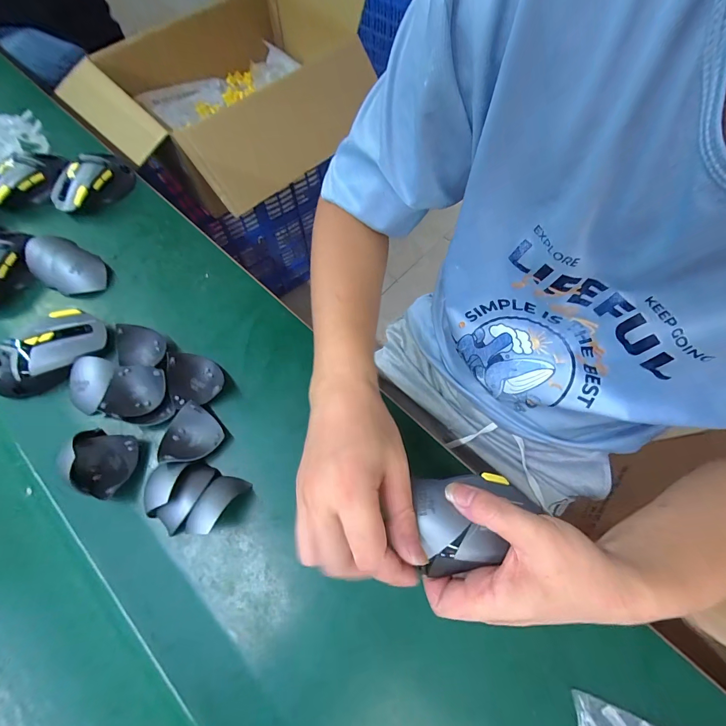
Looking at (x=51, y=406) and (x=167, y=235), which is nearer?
(x=51, y=406)

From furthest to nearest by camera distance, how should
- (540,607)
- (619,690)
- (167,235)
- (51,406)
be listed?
(167,235)
(51,406)
(619,690)
(540,607)

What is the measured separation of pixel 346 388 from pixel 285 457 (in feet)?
0.43

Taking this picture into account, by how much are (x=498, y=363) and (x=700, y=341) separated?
0.16 meters

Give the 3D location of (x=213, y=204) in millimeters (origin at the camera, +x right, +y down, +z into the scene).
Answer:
(-373, -394, 818)

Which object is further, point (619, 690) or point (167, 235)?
point (167, 235)

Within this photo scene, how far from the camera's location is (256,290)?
1.377ft

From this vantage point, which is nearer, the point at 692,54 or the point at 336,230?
the point at 692,54

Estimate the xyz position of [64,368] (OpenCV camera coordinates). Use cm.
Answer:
(-32.9, 0.6, 36.1)

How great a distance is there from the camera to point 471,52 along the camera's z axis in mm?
195

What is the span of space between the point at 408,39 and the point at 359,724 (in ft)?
1.72

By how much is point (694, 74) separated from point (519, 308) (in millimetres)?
188

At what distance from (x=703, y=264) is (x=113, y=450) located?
49.8 centimetres

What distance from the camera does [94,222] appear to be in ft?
1.54

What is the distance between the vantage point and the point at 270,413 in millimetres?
356

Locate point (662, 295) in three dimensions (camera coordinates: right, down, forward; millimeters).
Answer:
(214, -48, 235)

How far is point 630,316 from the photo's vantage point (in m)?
0.26

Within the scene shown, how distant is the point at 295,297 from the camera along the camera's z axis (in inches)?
48.83

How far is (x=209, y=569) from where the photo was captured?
29.6cm

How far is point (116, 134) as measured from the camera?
742 mm

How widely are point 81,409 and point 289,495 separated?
0.800ft

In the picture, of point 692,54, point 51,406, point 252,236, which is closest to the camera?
point 692,54

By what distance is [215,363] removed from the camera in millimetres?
374
